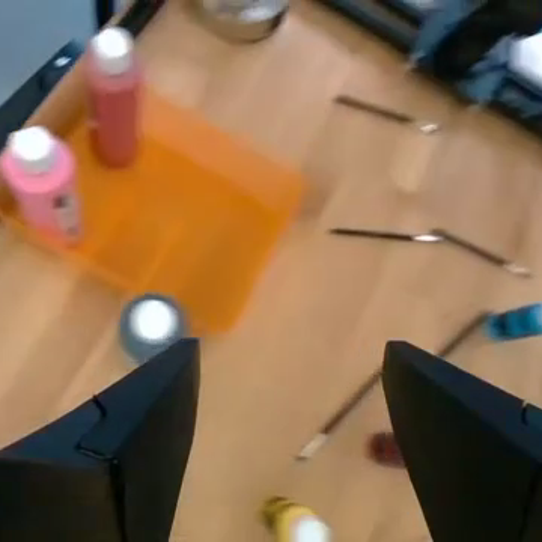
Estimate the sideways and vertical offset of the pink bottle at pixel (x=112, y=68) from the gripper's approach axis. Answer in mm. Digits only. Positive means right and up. (-117, 79)
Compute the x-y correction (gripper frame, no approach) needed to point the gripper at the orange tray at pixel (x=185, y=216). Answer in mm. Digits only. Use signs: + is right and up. (-76, -63)
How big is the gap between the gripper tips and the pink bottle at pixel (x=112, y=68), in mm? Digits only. 349
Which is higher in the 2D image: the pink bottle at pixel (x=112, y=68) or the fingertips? the pink bottle at pixel (x=112, y=68)
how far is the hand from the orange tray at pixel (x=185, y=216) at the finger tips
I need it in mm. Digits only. 431
